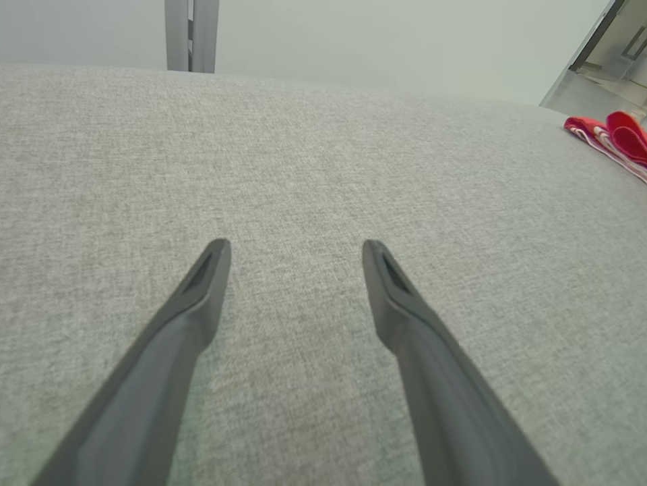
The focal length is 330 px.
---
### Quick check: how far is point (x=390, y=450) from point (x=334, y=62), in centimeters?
about 66.2 centimetres

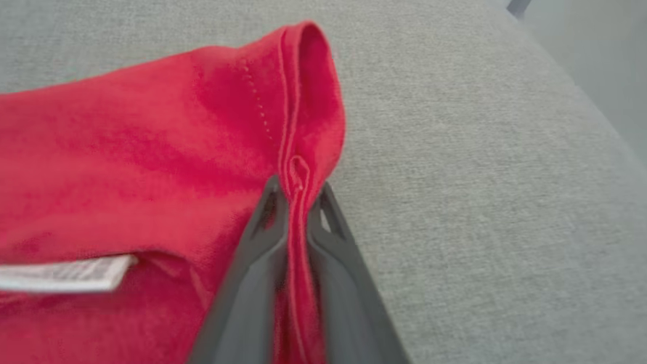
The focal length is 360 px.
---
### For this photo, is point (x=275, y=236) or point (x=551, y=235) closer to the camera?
point (x=275, y=236)

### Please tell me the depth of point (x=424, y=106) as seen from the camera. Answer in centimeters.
about 19.2 centimetres

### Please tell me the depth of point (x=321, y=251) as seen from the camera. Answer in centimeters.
about 8.0 centimetres

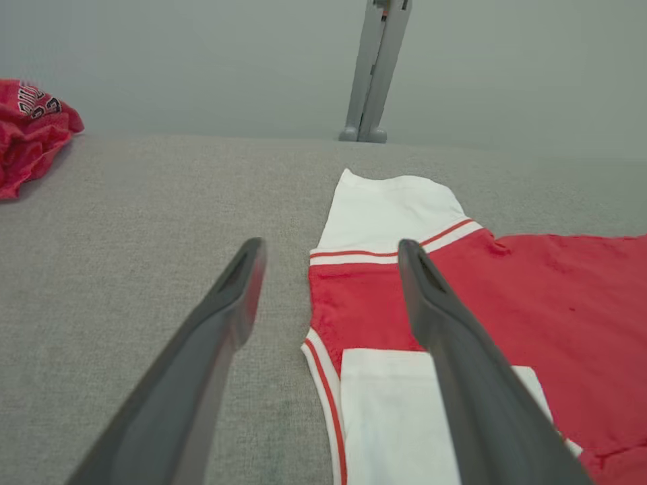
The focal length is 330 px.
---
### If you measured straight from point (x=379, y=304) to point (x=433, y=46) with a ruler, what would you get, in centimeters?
about 57.8 centimetres

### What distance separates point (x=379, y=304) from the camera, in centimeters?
about 24.5 centimetres

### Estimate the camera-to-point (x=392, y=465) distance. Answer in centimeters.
about 18.3 centimetres

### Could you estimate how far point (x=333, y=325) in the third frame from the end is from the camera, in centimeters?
about 11.3 centimetres

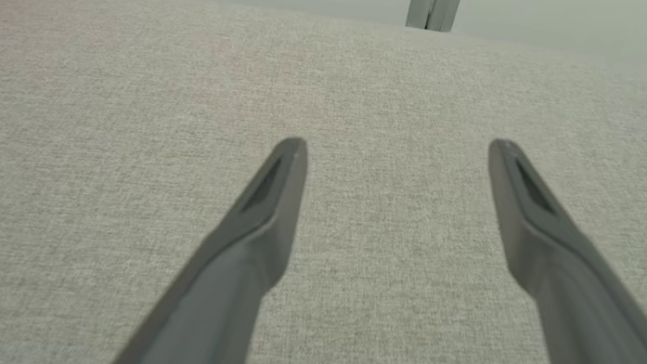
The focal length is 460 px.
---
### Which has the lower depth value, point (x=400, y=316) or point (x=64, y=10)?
point (x=400, y=316)

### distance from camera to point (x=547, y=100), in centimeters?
about 30.1 centimetres

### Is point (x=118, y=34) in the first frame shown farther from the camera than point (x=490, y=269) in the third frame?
yes

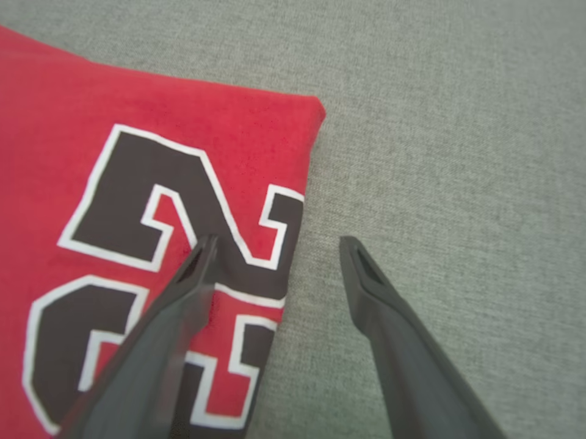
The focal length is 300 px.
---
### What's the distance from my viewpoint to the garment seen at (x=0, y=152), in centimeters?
about 8.7 centimetres

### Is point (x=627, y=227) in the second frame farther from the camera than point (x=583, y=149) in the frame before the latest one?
no

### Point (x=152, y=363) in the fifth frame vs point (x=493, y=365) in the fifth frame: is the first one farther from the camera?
no

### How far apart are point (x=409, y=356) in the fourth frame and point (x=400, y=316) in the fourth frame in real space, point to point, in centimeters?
about 1.5 centimetres

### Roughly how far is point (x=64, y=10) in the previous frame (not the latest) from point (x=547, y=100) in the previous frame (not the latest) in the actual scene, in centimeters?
about 35.8 centimetres

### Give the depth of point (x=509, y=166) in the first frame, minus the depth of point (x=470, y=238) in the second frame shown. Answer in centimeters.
9.3 centimetres

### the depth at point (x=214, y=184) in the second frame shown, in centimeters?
about 11.8 centimetres

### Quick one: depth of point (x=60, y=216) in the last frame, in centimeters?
about 8.3 centimetres

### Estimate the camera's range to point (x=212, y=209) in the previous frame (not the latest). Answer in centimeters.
about 20.9 centimetres

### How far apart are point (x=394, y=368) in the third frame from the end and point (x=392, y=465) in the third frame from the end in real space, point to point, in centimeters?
about 5.3 centimetres

